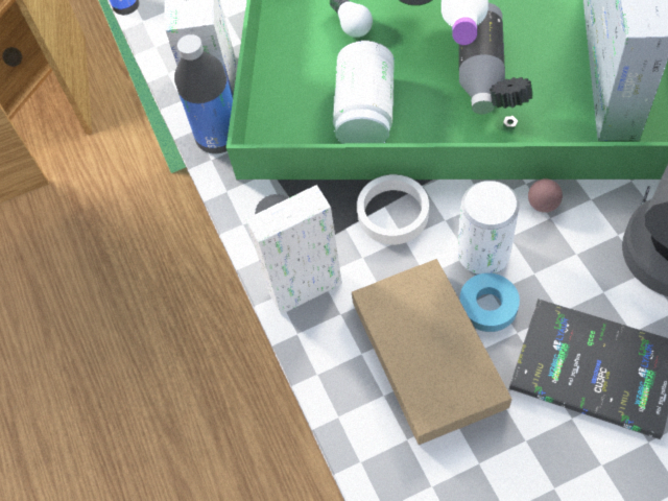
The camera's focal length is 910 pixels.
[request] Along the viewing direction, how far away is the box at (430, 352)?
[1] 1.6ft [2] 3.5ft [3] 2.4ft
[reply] [2] 3.5ft
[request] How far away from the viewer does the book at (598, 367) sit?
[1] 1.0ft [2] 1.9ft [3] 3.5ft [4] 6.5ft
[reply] [3] 3.5ft
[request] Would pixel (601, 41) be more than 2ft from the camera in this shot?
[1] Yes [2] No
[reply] [1] Yes
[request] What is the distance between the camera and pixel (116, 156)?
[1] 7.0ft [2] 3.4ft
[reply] [1] 7.0ft
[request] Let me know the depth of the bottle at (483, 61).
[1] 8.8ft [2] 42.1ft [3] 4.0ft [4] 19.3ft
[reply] [3] 4.0ft
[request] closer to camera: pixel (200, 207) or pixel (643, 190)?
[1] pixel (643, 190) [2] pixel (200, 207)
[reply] [1] pixel (643, 190)
